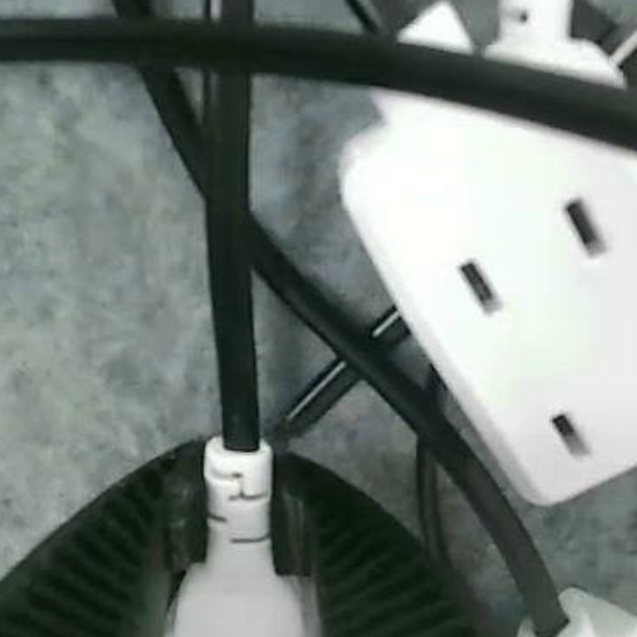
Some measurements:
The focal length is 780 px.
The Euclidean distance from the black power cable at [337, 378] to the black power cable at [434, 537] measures 3.3 cm.
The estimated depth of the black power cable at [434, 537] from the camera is 13.0 cm.
